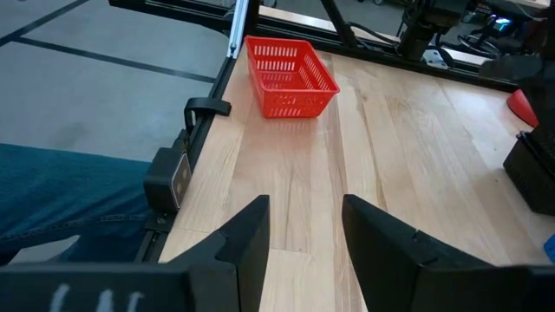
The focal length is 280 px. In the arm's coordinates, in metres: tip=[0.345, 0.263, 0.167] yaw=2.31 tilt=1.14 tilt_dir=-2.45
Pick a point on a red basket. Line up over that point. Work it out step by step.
Red basket: at (293, 82)
Going straight down, the gripper lands: below the picture
Gap right in the picture ~ 0.030 m
Gap up in the picture ~ 0.368 m
Picture right, in the arm's axes = (cos(yaw), sin(yaw)) = (cos(2.31), sin(2.31)) = (-0.674, 0.739)
Picture up, in the arm's axes = (-sin(yaw), cos(yaw)) = (-0.739, -0.674)
Move = gap right * picture right + gap up * picture up = 0.030 * (-0.674, 0.739) + 0.368 * (-0.739, -0.674) = (-0.292, -0.226) m
New position = tip + move = (0.345, 0.263) + (-0.292, -0.226) = (0.053, 0.037) m
Distance to move = sqrt((-0.292)**2 + (-0.226)**2) = 0.369 m
Lined up already (within 0.02 m)? 0.369 >= 0.02, so no
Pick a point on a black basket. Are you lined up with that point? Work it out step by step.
Black basket: at (529, 163)
Going straight down, the gripper lands: below the picture
Gap right in the picture ~ 0.345 m
Gap up in the picture ~ 0.197 m
Picture right, in the arm's axes = (cos(yaw), sin(yaw)) = (cos(2.31), sin(2.31)) = (-0.674, 0.739)
Picture up, in the arm's axes = (-sin(yaw), cos(yaw)) = (-0.739, -0.674)
Move = gap right * picture right + gap up * picture up = 0.345 * (-0.674, 0.739) + 0.197 * (-0.739, -0.674) = (-0.378, 0.122) m
New position = tip + move = (0.345, 0.263) + (-0.378, 0.122) = (-0.033, 0.385) m
Distance to move = sqrt((-0.378)**2 + 0.122**2) = 0.397 m
Lined up (within 0.02 m)? 0.397 >= 0.02, so no
